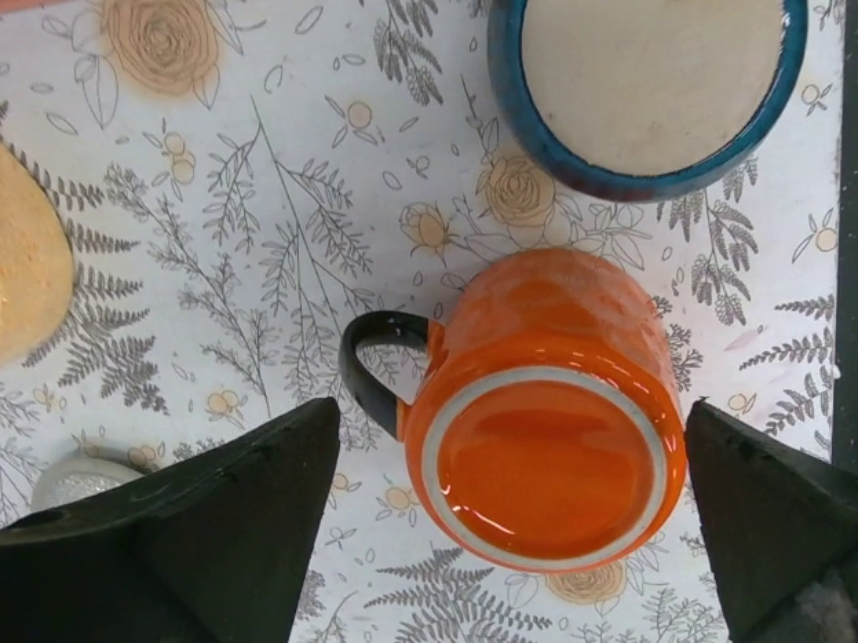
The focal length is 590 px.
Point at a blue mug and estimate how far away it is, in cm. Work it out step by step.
Position in the image: (592, 175)
Endpoints: (497, 101), (787, 101)
Span in the image = 787 − 497 = 290 px
Real span ≈ 7.5 cm
Depth = focal length × real span ÷ span in the image = 590 × 7.5 ÷ 290 = 15.3 cm
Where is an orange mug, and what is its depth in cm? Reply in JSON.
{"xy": [540, 427], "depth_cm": 16.5}
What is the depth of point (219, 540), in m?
0.090
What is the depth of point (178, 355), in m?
0.266
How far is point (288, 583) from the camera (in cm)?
11.8
